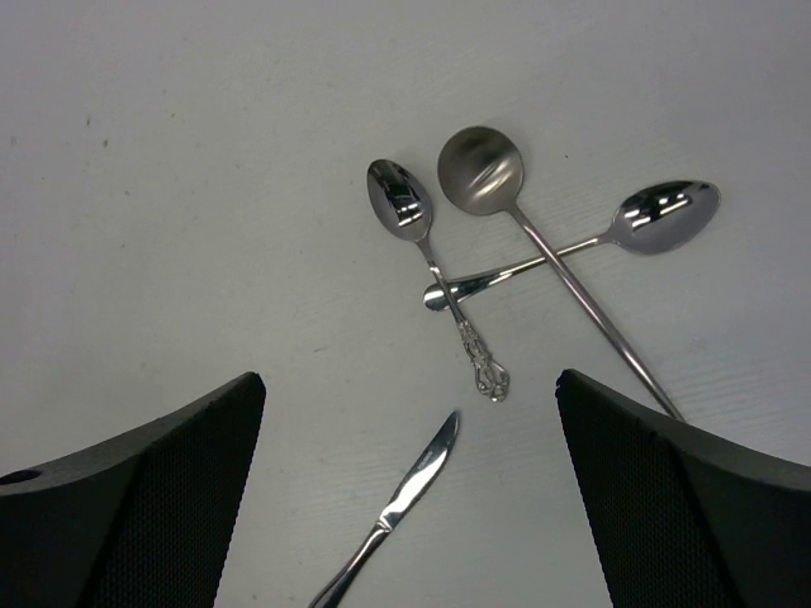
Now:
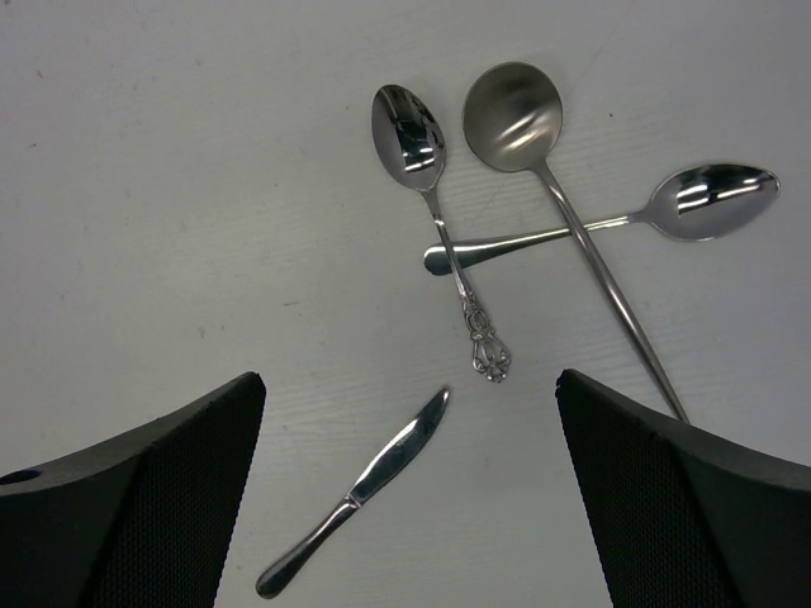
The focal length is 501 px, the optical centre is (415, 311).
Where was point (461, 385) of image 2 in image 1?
[469, 408]
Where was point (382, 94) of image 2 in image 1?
[372, 166]
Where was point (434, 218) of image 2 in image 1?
[429, 264]
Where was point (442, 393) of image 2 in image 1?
[454, 416]
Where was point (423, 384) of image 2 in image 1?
[436, 409]
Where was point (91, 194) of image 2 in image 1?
[163, 278]
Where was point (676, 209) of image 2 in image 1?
[631, 228]
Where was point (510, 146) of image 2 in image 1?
[480, 192]
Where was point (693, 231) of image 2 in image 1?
[650, 245]
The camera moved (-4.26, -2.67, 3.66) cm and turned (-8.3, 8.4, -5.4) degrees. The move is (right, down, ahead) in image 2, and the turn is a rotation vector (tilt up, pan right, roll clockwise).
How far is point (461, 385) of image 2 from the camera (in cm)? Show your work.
Same point in image 1: (469, 408)
Lens distortion: small
Corrected for the turn = (469, 408) rotated by (8.3, -8.4, 5.4) degrees = (389, 335)
Shift in x = 389 - 461 = -72 px
Pixels from centre = 389 - 415 = -26 px
Depth = (focal length * move right - pixels from centre * move ahead) / shift = (501 * (-4.26) - (-26) * 3.66) / (-72) = (-2134.26 - (-95.16)) / (-72) = -2039.1 / (-72) = 28.3 cm
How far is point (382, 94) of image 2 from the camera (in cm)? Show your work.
Same point in image 1: (372, 166)
Lens distortion: small
Corrected for the turn = (372, 166) rotated by (8.3, -8.4, 5.4) degrees = (311, 72)
Shift in x = 311 - 382 = -71 px
Pixels from centre = 311 - 415 = -104 px
Depth = (focal length * move right - pixels from centre * move ahead) / shift = (501 * (-4.26) - (-104) * 3.66) / (-71) = (-2134.26 - (-380.64)) / (-71) = -1753.62 / (-71) = 24.7 cm
